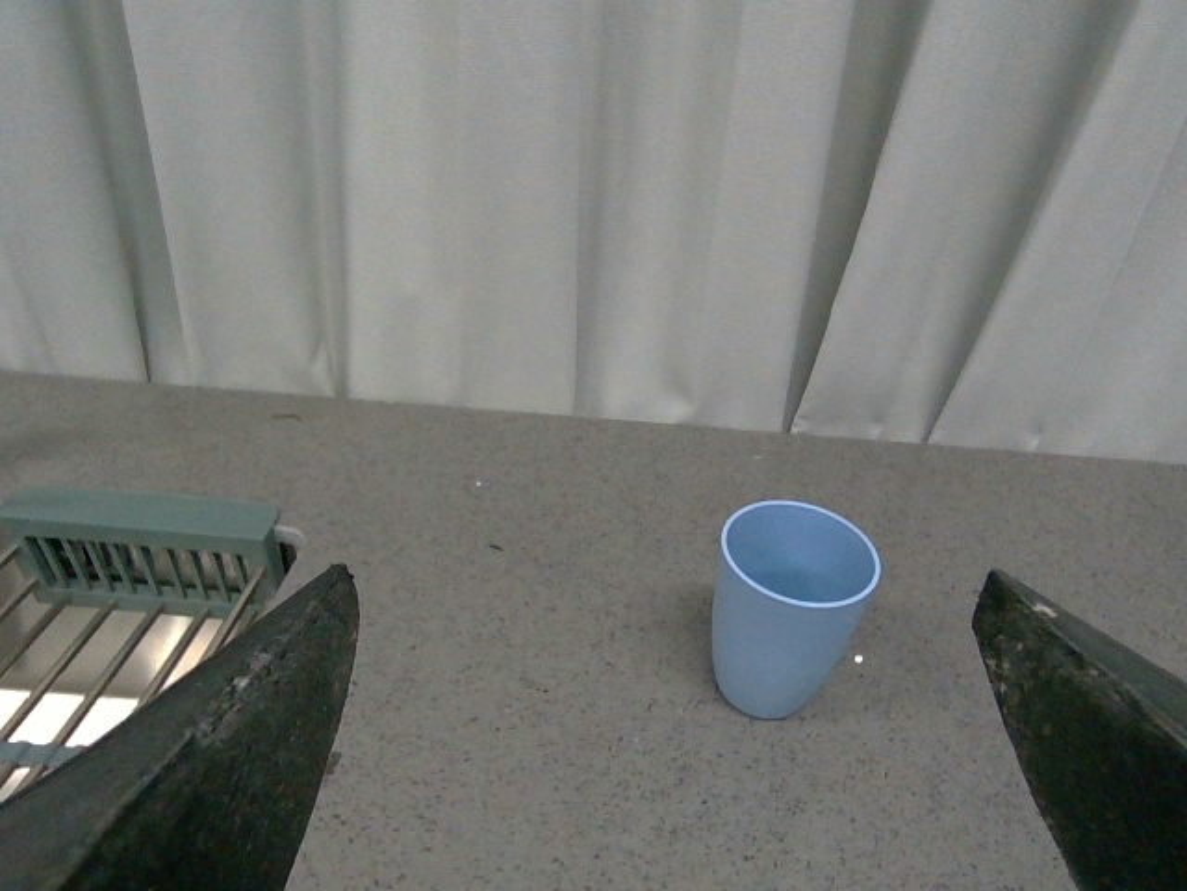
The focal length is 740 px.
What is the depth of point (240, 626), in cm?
47.1
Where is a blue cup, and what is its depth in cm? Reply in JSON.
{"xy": [792, 609], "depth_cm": 34.2}
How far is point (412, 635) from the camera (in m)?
0.445
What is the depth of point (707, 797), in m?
0.371
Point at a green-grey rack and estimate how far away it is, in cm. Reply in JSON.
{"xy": [140, 550], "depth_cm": 49.5}
